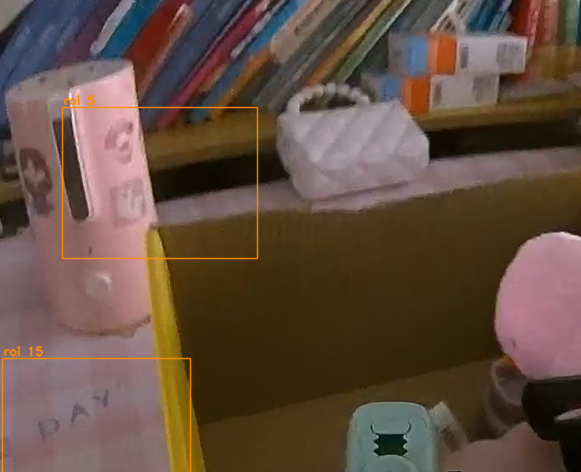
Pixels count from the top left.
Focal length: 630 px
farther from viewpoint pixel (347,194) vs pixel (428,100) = pixel (428,100)
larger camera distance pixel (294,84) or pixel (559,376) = pixel (294,84)
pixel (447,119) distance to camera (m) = 0.639
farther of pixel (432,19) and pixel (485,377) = pixel (432,19)
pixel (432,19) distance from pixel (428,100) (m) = 0.100
